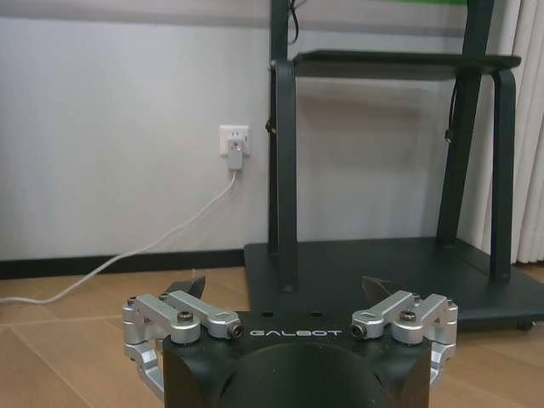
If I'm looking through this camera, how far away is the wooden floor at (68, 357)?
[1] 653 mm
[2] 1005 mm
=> 1
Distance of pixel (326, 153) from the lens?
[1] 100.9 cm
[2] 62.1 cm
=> 1
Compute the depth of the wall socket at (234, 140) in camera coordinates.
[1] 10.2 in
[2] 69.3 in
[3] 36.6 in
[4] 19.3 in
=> 3
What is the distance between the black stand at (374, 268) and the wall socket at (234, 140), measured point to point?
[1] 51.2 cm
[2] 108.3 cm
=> 1
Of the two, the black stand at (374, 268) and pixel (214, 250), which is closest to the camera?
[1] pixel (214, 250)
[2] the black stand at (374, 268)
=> 2
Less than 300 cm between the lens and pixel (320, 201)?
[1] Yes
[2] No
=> 1
